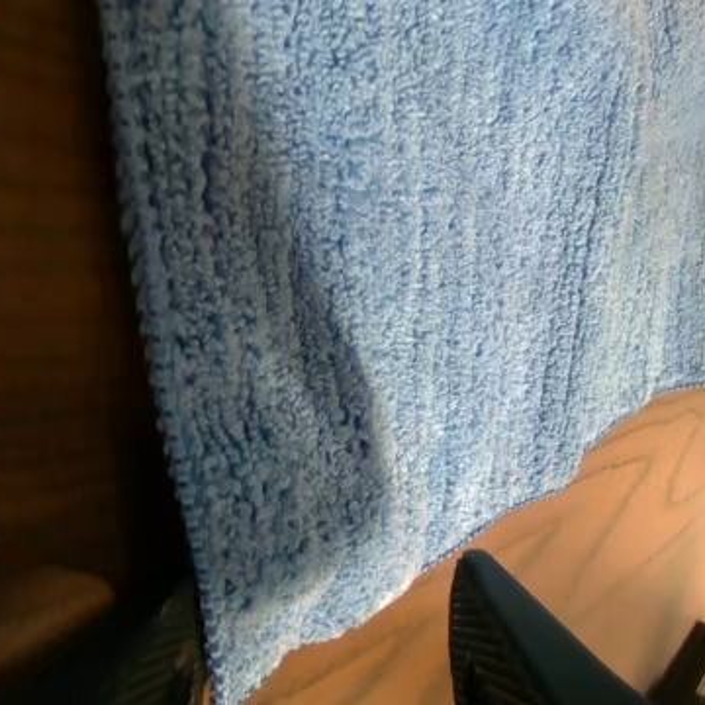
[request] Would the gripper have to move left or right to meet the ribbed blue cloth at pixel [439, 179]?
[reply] Should be right.
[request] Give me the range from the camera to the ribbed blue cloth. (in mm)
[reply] Estimated at 113 millimetres.
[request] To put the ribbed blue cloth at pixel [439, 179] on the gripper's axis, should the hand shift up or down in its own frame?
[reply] You'd move up.
